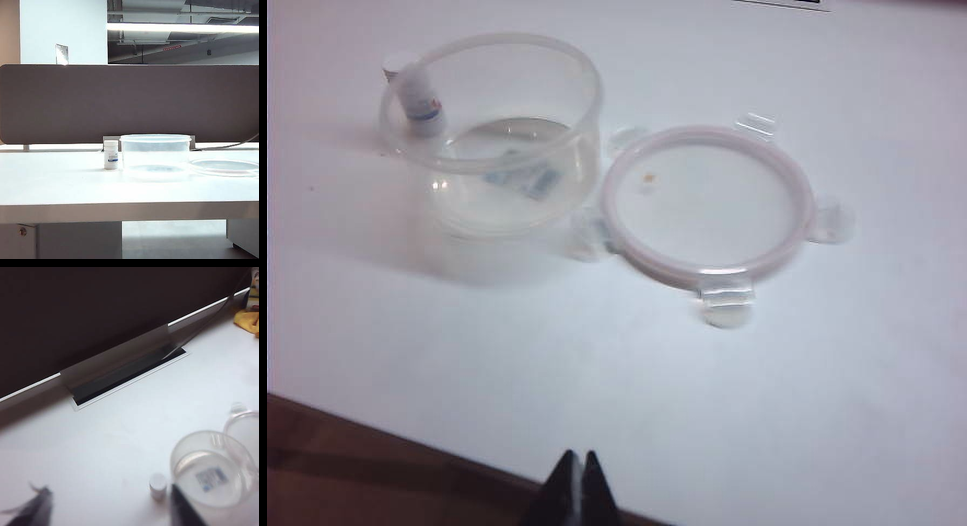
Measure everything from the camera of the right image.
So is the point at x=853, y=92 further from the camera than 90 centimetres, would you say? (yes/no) No
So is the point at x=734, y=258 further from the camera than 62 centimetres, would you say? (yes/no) No
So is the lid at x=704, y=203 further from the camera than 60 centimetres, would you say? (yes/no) No
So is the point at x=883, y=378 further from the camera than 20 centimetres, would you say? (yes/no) Yes
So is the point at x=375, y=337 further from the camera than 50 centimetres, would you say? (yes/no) No
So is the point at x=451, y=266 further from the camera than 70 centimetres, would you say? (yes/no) No
